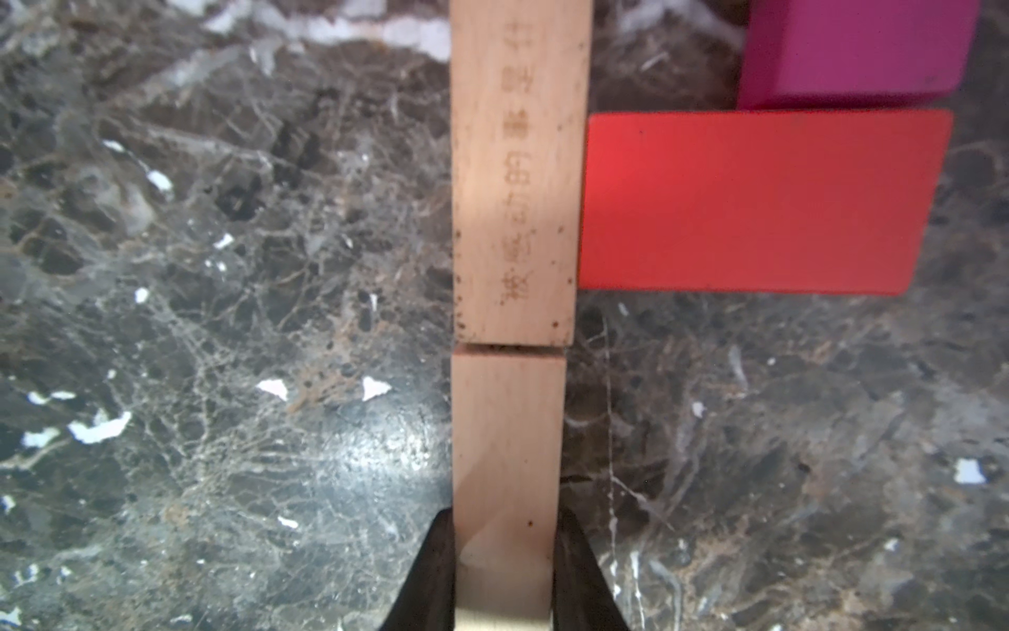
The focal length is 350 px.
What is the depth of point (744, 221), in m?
0.07
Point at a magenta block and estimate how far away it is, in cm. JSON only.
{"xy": [832, 53], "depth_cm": 5.9}
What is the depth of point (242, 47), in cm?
7.9
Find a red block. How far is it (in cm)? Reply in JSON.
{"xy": [730, 200], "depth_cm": 6.4}
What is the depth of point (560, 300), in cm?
7.1
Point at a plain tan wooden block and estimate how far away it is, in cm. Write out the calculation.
Location: (520, 42)
Edges: (452, 173), (582, 173)
Size in the image = 582 - 452 = 130 px
Physical size ≈ 2.4 cm
Distance = focal length · physical size / size in the image = 350 · 2.4 / 130 = 6.5 cm
